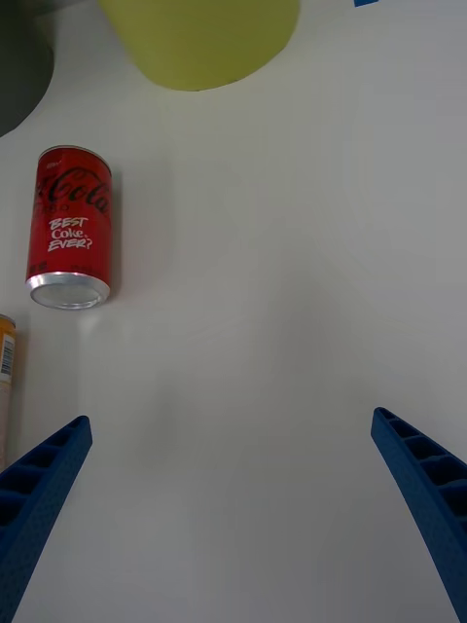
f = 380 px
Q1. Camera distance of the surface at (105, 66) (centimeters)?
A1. 35.8

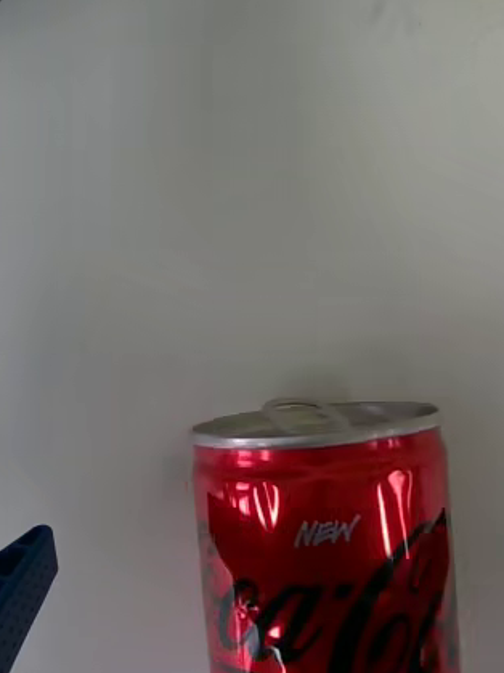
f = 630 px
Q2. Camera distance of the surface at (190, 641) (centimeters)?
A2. 16.1

